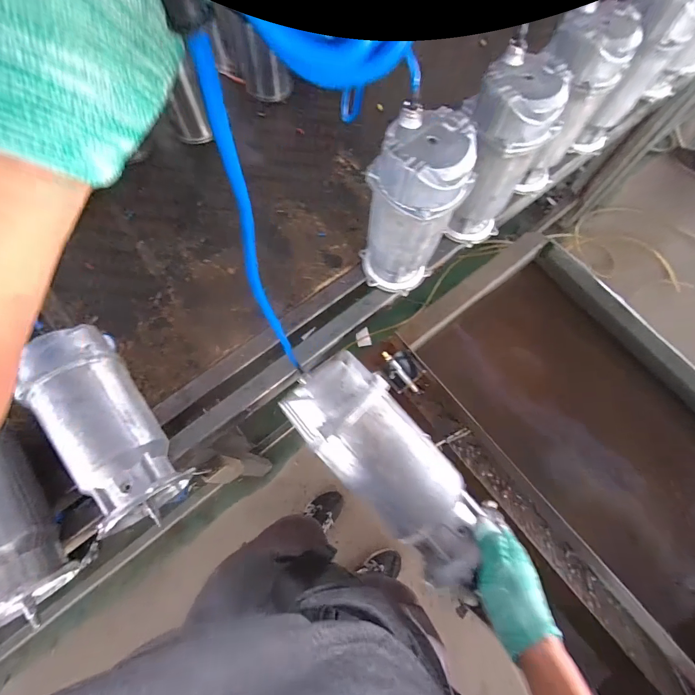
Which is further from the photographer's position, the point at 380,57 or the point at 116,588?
the point at 116,588

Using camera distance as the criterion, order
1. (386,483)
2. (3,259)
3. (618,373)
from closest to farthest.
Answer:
(3,259) → (386,483) → (618,373)

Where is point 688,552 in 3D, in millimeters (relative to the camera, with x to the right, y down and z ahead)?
(655, 393, 697)

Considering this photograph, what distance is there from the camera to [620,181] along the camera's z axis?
1.671 m

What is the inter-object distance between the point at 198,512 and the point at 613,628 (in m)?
1.187

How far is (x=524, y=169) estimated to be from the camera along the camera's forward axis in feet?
2.015

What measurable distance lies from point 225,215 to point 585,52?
2.266 ft

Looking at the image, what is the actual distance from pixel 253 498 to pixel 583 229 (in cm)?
202.7

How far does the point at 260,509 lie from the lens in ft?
4.361

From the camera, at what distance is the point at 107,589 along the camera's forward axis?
112.7cm

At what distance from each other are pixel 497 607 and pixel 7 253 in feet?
1.597

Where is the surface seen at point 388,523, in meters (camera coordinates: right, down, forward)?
(0.050, 0.216, 0.446)

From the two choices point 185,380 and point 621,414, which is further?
point 621,414

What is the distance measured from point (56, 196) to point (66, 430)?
0.489 m

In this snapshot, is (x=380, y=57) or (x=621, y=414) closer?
(x=380, y=57)

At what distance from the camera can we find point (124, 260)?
0.718 meters

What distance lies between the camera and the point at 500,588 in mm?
386

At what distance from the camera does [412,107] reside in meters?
0.454

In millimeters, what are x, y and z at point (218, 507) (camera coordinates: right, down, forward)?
(-461, 573, 1299)

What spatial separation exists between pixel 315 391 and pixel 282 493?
102.3 cm

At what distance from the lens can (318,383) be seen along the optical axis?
1.525 feet

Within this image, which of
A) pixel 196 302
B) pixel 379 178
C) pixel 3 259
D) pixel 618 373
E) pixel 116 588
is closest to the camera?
pixel 3 259

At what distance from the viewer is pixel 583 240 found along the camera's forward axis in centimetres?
191.8
